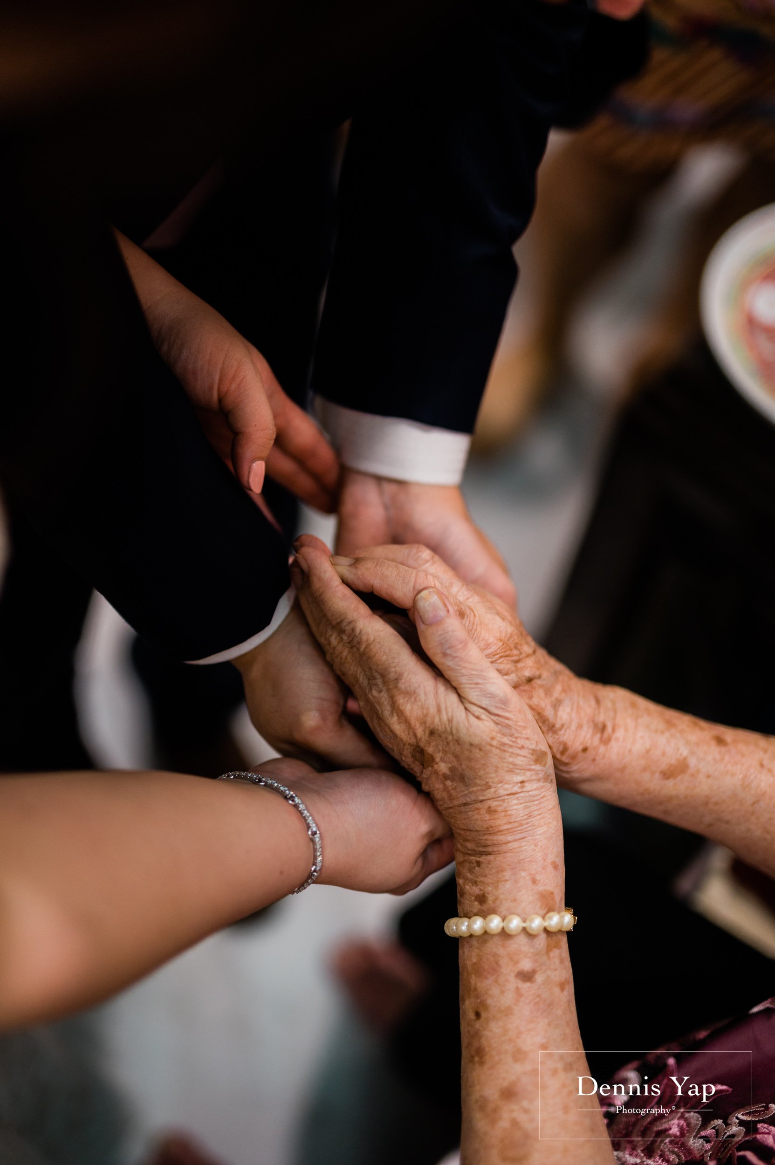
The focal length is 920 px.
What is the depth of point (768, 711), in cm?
63.9
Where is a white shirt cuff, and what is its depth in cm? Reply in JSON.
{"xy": [394, 445], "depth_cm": 51.6}
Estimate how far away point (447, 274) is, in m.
0.487
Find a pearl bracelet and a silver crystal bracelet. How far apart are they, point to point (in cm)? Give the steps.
Pearl bracelet: pixel (510, 924), depth ≈ 39.8 cm
Silver crystal bracelet: pixel (296, 805), depth ≈ 40.4 cm
Difference in the image plane ≈ 10.6 cm
Depth difference = 40.4 - 39.8 = 0.6 cm
Straight-line distance = sqrt(difference in the image plane^2 + depth difference^2) = sqrt(10.6^2 + 0.6^2) = 10.6 cm
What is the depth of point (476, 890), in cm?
41.7
